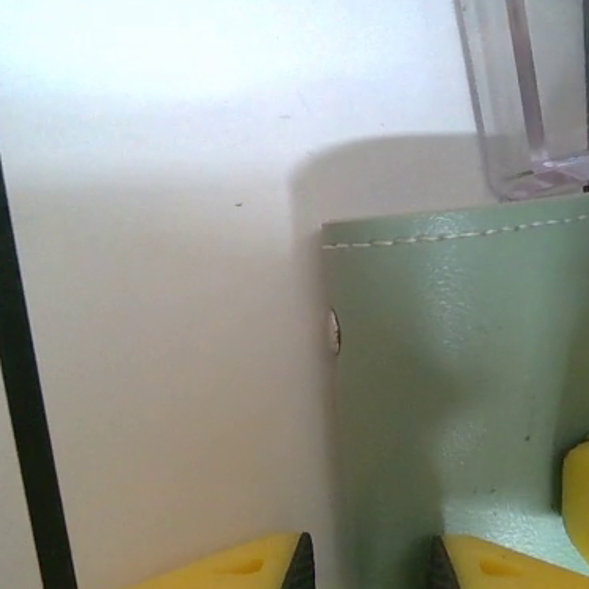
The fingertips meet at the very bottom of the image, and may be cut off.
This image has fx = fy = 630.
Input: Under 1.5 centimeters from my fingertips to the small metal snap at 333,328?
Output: No
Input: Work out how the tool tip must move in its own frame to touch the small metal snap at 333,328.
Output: 0.6 centimeters to the left; 3.3 centimeters up; 1.4 centimeters forward
